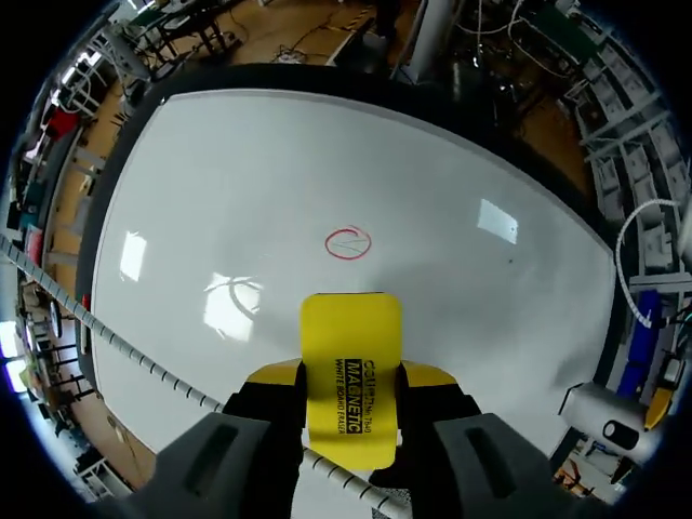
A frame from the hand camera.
closest between the red circle at [349, 244] and the yellow eraser at [349, 367]	The yellow eraser
lens-to-surface at [489, 409] distance	18.8 cm
measured distance the red circle at [349, 244] to the yellow eraser at [349, 367]	12.0 cm
measured depth of the surface at [320, 241]	19.7 cm
the surface at [180, 281] camera depth	19.1 cm
the surface at [276, 353] depth from viewpoint	18.9 cm
